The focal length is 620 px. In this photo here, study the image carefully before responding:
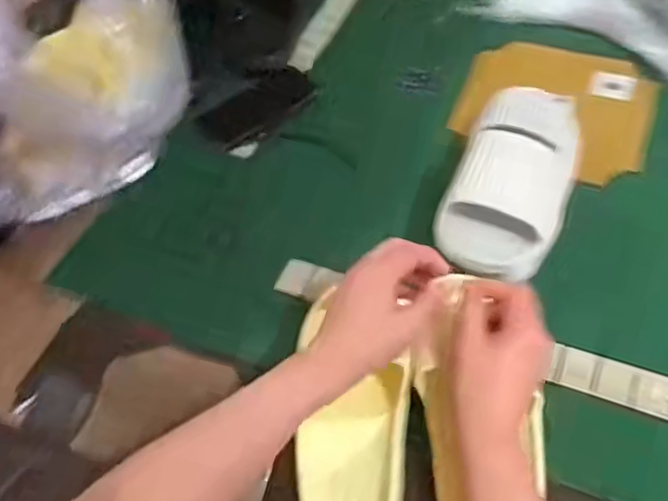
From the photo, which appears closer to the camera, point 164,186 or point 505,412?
point 505,412

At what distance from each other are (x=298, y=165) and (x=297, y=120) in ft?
0.218

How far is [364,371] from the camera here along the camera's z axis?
463 mm

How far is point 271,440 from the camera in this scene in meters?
0.441

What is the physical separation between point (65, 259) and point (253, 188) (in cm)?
21.9

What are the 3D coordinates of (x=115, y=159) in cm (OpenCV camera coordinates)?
(-25.3, -10.5, 72.0)

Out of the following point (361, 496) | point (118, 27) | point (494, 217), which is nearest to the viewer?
point (361, 496)

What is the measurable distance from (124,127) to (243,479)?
0.442m

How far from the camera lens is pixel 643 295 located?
2.245 ft

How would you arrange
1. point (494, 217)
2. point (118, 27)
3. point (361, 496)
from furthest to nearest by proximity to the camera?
point (118, 27)
point (494, 217)
point (361, 496)

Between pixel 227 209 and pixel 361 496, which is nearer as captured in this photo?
pixel 361 496

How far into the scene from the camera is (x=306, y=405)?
451 millimetres

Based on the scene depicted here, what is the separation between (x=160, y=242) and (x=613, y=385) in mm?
476

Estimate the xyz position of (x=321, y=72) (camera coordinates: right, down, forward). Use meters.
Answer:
(-0.016, -0.235, 0.822)

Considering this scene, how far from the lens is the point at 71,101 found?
2.192 feet

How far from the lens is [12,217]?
76.4cm

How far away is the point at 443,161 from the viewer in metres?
0.736

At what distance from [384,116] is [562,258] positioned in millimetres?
269

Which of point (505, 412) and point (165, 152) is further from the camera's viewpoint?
point (165, 152)

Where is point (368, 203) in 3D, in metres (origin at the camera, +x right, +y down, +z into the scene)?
(0.040, -0.055, 0.723)

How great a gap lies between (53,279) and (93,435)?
180 millimetres

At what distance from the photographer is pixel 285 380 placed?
44.2 cm

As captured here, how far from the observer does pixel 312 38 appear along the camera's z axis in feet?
2.778
